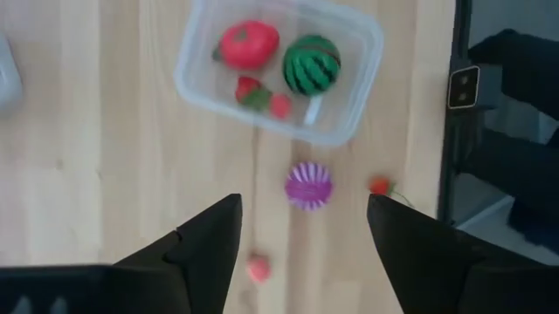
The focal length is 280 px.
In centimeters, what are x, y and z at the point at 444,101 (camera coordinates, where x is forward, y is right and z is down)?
(34.2, 19.8, -7.1)

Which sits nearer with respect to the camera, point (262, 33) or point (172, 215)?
point (262, 33)

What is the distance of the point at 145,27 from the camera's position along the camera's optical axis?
1.094ft

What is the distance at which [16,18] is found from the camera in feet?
1.090

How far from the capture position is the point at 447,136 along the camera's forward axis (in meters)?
0.344

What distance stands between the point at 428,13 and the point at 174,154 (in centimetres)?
35.0

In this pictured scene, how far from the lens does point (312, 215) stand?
0.353 m

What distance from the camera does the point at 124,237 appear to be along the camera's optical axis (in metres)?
0.354

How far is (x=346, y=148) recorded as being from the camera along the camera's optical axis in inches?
13.65

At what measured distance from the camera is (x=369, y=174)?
0.349 m

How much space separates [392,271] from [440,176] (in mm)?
308

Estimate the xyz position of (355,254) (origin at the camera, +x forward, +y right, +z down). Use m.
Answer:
(0.357, 0.094, 0.120)

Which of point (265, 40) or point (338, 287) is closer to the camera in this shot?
point (265, 40)

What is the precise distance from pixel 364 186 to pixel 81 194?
35.2 centimetres

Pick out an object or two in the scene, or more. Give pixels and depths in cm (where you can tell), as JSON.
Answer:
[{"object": "green striped ball", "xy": [312, 64], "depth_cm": 28.6}, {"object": "clear tupperware", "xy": [279, 67]}]

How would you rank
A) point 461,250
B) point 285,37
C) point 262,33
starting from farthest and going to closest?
point 285,37 > point 262,33 > point 461,250

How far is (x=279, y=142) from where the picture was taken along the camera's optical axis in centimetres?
34.5
